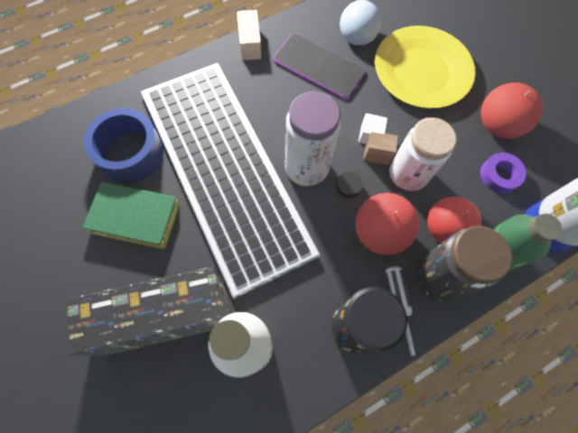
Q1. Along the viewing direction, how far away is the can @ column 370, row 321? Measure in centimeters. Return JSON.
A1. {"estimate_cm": 42.1}

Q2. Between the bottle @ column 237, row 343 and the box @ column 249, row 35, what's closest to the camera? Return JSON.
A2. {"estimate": "bottle"}

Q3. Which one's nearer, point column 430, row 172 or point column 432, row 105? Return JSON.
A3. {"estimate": "point column 430, row 172"}

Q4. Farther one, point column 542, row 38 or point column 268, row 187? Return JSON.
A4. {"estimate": "point column 542, row 38"}

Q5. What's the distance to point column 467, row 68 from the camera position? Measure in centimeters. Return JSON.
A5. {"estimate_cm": 66.6}

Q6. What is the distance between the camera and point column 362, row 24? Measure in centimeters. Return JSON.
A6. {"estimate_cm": 64.0}

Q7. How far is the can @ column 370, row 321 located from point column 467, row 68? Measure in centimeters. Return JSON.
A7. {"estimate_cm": 47.9}

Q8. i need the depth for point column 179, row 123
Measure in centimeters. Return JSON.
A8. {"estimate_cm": 61.5}

